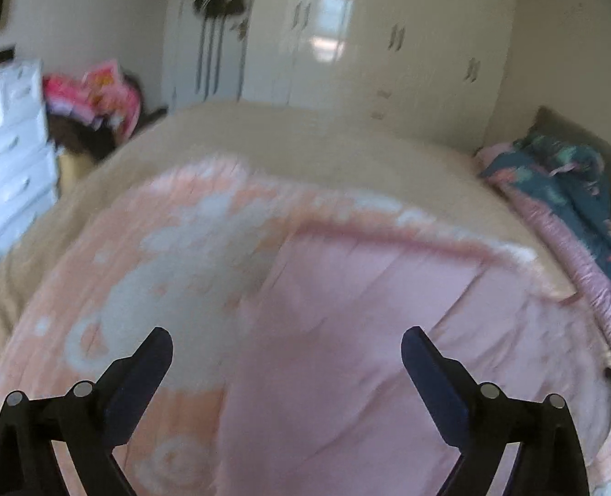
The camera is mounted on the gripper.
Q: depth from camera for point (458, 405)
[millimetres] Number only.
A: 62
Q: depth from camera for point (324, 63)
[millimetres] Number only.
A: 1986
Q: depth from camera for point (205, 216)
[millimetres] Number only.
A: 440
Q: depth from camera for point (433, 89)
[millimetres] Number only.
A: 2075
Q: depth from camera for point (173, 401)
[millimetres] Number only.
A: 216
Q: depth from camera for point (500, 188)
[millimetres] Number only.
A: 999
